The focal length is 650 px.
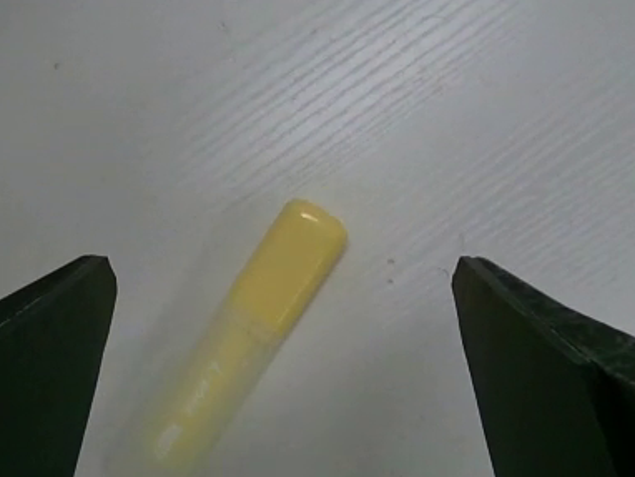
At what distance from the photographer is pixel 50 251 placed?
0.228 m

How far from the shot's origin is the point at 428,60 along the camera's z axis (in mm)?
226

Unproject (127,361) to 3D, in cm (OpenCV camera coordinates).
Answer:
(-6.6, 4.3, 22.8)

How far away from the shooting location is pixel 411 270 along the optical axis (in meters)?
0.226

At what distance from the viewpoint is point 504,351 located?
11.7 cm

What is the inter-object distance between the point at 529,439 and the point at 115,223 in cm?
16.5

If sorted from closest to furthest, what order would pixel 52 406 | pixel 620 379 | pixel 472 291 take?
1. pixel 620 379
2. pixel 52 406
3. pixel 472 291

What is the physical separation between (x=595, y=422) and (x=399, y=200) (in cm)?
15.0

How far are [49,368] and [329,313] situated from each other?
123 mm

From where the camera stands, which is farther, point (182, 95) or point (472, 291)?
point (182, 95)

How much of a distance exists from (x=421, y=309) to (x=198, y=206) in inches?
3.35

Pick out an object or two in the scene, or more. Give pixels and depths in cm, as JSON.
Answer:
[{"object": "yellow marker", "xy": [245, 348], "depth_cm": 21.5}]

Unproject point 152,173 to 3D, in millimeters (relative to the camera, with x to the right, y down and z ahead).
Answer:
(-58, -23, 228)

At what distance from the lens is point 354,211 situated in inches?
8.92

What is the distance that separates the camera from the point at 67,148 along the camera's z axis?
22.8 cm

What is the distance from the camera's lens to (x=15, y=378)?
0.103 m

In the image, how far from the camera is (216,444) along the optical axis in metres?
0.227

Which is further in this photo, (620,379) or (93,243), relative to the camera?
(93,243)
